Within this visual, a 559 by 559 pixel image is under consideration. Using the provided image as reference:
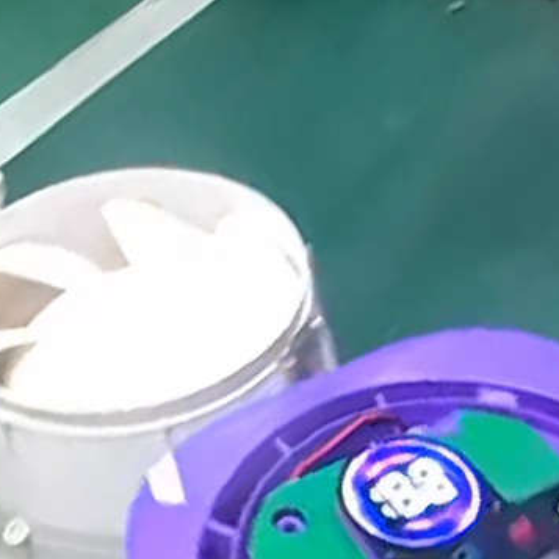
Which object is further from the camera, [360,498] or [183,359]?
[183,359]

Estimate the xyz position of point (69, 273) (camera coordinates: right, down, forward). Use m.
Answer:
(-0.068, -0.002, 0.365)

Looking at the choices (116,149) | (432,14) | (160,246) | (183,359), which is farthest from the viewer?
(432,14)

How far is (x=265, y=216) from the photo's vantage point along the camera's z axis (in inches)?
14.19

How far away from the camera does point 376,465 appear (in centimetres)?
27.8

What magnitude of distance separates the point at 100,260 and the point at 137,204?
0.03 meters

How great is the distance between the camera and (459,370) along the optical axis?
0.31 m

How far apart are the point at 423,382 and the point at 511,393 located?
2.3 cm

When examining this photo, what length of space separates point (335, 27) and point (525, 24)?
10.9cm

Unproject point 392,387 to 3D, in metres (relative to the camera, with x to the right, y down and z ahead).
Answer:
(0.031, 0.030, 0.307)

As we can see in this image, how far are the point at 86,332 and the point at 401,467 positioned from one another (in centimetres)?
11.9

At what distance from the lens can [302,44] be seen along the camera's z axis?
2.049 feet

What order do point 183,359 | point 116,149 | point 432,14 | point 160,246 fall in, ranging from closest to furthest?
point 183,359 → point 160,246 → point 116,149 → point 432,14

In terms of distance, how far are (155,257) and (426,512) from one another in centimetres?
13.9

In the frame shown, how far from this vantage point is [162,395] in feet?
1.07

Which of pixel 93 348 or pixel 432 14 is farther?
pixel 432 14

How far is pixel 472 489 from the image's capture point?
0.27 meters

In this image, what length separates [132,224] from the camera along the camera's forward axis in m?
0.38

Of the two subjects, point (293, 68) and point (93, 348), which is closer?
point (93, 348)

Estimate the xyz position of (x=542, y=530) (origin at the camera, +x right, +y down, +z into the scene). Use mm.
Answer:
(61, 59, 263)

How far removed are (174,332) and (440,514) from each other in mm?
109

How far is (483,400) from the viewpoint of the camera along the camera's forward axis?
0.30 metres

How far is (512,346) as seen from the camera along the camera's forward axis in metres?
0.31
